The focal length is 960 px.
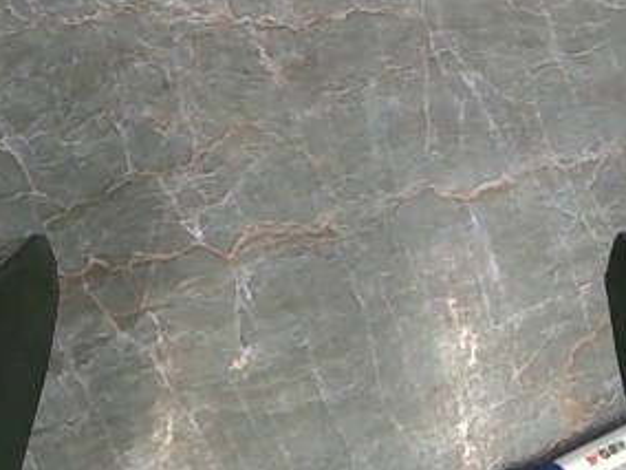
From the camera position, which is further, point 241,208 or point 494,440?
point 494,440

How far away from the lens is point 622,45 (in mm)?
305

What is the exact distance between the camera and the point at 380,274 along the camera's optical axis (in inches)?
10.10

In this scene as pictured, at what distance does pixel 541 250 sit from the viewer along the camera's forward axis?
0.282m

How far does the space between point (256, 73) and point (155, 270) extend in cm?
5.7

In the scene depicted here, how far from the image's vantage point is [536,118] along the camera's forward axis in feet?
0.937

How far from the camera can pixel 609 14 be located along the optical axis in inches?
11.94

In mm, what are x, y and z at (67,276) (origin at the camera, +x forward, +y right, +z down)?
(219, -55, 9)

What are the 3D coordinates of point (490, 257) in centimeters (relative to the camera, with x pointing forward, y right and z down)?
(27.3, 5.1, 0.6)

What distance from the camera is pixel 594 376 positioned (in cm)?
28.8

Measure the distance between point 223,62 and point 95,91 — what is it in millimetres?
34

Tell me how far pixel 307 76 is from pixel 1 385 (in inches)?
5.62

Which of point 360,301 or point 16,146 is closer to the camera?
point 16,146

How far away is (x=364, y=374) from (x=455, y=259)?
4.2cm

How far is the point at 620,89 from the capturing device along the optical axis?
0.992ft

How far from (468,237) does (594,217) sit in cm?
4.8

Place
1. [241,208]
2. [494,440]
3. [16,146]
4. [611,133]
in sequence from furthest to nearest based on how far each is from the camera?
[611,133], [494,440], [241,208], [16,146]

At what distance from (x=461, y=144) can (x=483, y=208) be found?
0.019 metres

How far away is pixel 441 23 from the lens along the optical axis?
0.892ft

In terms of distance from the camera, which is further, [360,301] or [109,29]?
[360,301]

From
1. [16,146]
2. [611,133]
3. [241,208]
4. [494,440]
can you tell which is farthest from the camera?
[611,133]

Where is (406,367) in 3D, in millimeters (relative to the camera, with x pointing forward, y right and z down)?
(258, 25, 35)

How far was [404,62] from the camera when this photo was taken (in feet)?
0.869
